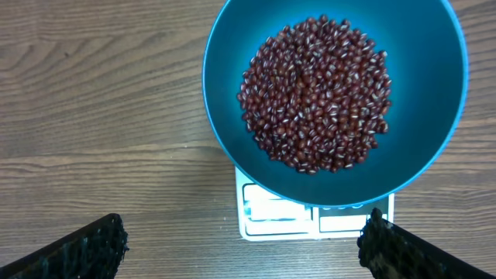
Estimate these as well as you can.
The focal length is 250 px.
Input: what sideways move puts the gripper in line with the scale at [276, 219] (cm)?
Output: Centering the tool tip on the scale at [276, 219] calls for a sideways translation of 2.8 centimetres right.
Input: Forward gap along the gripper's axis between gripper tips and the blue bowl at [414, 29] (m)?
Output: Counting only the direction the gripper points, the blue bowl at [414, 29] is ahead of the jaw tips by 0.124 metres.
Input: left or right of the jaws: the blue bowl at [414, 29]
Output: Measured against the claw, the blue bowl at [414, 29] lies right.
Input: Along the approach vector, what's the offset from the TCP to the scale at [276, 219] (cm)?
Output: For the fingertips to be even with the scale at [276, 219], the arm must advance 12.1 centimetres.
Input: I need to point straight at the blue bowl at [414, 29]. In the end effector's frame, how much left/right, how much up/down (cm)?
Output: To center the blue bowl at [414, 29] on the tool axis, the gripper moves 11.8 centimetres right and 6.4 centimetres up.
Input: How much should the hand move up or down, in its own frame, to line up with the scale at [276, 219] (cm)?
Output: The up/down offset of the scale at [276, 219] from the tool axis, in the end effector's frame, is 11.1 centimetres down.
